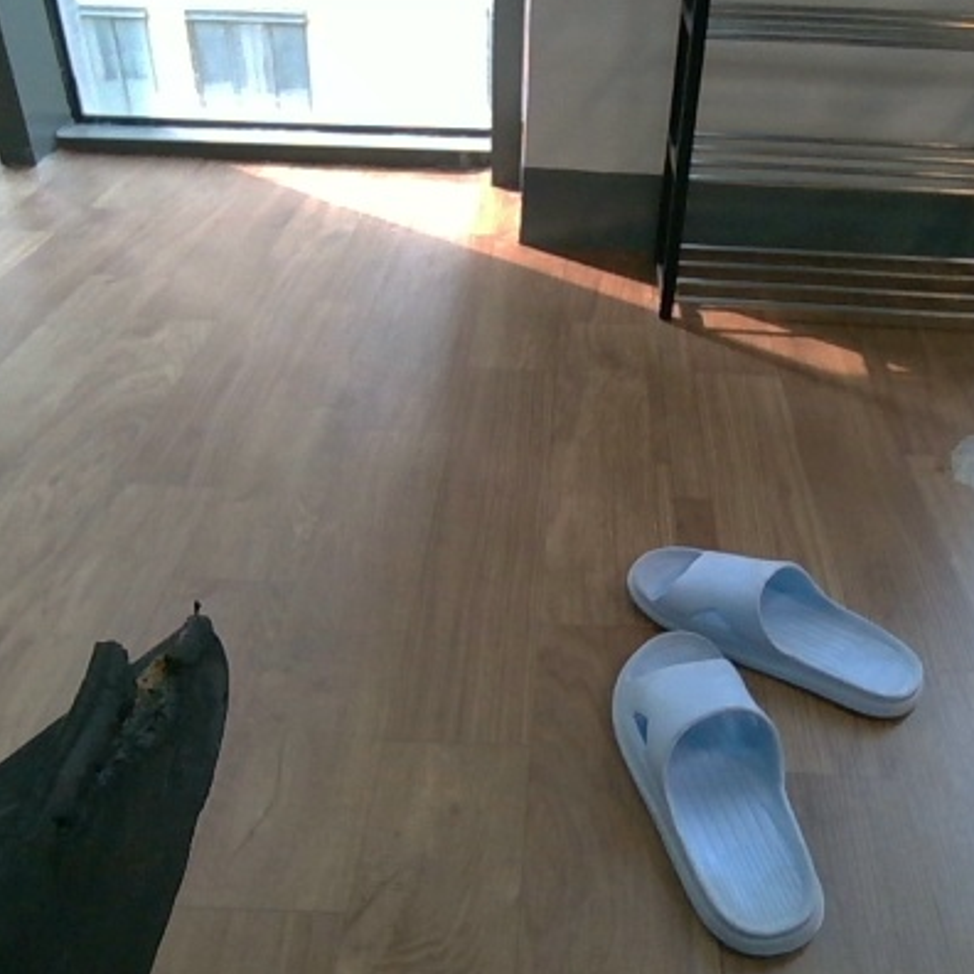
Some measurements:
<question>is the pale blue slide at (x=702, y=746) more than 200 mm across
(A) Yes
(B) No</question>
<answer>(B) No</answer>
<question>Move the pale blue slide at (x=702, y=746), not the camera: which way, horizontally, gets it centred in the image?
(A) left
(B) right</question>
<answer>(A) left</answer>
